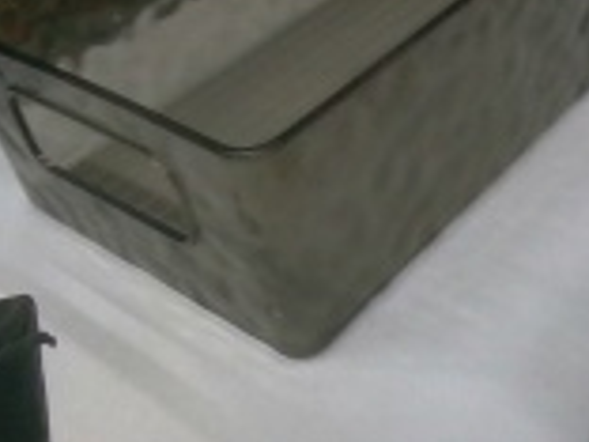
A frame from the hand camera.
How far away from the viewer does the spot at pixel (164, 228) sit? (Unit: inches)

9.8 in

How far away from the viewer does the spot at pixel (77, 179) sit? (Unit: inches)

10.9 in

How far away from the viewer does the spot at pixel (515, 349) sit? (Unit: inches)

9.0 in

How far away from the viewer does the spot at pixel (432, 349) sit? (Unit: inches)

9.3 in

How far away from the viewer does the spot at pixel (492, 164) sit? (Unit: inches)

10.9 in

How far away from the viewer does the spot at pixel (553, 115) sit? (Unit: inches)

11.8 in

